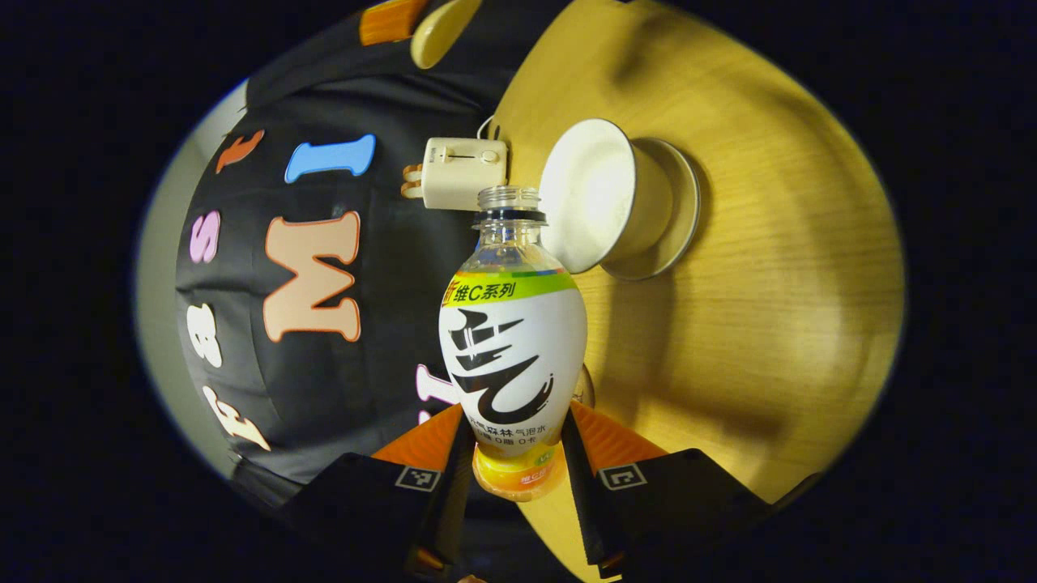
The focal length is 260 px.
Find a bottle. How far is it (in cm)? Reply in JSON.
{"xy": [513, 312], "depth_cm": 7.6}
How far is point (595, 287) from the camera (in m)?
0.180
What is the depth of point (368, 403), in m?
0.585
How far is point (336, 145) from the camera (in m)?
0.496
